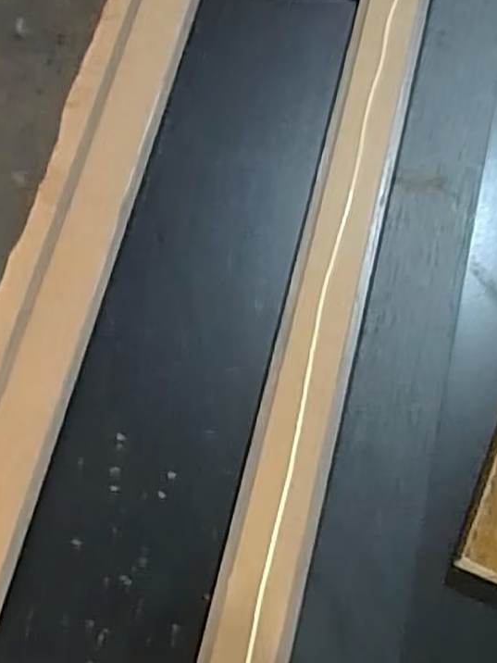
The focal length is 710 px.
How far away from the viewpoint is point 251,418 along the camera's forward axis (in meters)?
0.400

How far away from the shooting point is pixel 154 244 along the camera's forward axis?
0.447 metres

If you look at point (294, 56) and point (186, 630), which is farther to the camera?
point (294, 56)

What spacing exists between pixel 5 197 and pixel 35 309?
1110 mm

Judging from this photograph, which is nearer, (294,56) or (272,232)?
(272,232)

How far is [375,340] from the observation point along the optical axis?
1.349ft

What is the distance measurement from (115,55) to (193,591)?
0.348m

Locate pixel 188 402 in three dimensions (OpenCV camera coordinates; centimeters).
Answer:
(-3.6, 4.2, 40.8)

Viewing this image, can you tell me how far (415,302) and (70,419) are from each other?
0.679 ft

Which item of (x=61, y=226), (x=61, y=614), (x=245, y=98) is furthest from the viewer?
(x=245, y=98)

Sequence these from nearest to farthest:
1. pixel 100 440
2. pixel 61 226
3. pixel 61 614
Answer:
pixel 61 614
pixel 100 440
pixel 61 226

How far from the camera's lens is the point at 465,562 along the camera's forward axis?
0.365 m

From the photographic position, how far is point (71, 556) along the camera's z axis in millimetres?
367

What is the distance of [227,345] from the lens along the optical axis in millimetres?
421

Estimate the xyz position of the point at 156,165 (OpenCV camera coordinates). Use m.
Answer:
(-0.060, -0.102, 0.465)

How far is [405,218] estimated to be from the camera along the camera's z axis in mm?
444

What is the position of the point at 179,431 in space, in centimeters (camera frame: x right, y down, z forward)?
(-4.0, 5.8, 40.0)

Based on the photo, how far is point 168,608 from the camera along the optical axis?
0.360 metres

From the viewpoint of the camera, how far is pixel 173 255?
44.4cm

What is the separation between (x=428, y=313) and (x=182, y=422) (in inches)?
5.94

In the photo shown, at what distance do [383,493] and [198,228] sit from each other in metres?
0.196

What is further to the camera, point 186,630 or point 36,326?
point 36,326

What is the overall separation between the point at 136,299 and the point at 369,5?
0.846 ft
